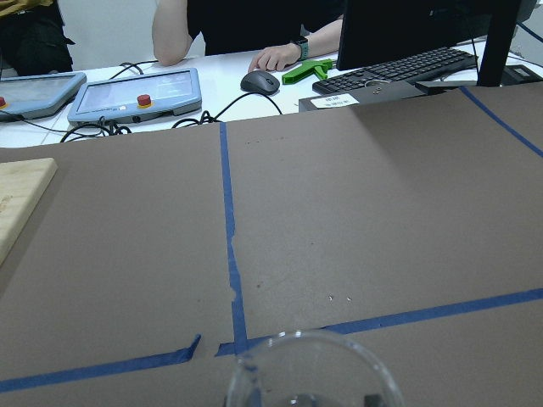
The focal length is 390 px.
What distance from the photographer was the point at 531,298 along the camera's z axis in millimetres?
328

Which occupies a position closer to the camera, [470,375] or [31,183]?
[470,375]

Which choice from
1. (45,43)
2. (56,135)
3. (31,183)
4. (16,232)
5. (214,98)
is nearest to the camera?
(16,232)

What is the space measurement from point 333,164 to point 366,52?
26.5cm

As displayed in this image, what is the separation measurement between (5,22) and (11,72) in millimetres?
185

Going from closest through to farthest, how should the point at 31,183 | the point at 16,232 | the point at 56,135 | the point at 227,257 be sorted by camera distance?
the point at 227,257 → the point at 16,232 → the point at 31,183 → the point at 56,135

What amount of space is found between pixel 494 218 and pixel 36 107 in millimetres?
961

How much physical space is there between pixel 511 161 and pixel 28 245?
572 mm

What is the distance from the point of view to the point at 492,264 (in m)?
0.360

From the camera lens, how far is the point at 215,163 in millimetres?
529

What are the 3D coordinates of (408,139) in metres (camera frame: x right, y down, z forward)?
(0.189, -0.087, 0.545)

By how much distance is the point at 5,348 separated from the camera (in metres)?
0.323

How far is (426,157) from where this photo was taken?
508 mm

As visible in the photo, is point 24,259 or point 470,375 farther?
point 24,259

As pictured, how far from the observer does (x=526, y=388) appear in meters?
0.270

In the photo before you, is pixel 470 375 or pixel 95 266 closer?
pixel 470 375

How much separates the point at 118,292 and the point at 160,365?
9.3 cm

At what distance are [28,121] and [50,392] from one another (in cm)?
82.1

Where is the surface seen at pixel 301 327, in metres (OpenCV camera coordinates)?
(0.024, 0.103, 0.321)

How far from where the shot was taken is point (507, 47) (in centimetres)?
67.0

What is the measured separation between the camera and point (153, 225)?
1.432 ft

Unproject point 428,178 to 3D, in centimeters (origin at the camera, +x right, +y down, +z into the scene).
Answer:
(18.8, -2.8, 47.1)

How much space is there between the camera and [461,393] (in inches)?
10.68
